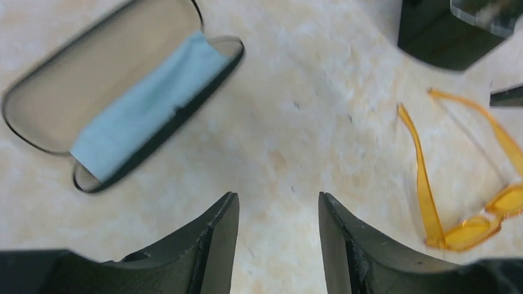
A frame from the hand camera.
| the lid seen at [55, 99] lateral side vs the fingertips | Left. |
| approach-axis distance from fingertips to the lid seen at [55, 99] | 10.6 cm. |
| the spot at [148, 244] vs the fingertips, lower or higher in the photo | Lower. |
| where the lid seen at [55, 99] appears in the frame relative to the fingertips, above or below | Above. |
